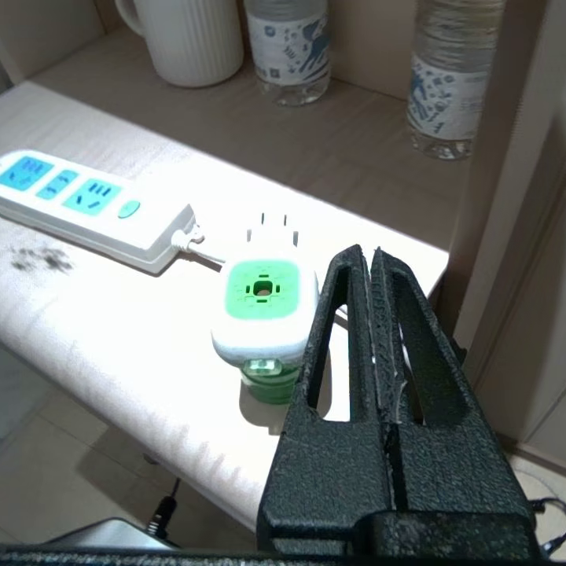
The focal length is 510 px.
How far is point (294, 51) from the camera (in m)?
0.417
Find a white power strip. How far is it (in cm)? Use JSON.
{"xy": [118, 217], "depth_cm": 36.4}
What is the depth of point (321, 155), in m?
0.438
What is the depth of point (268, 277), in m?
0.254
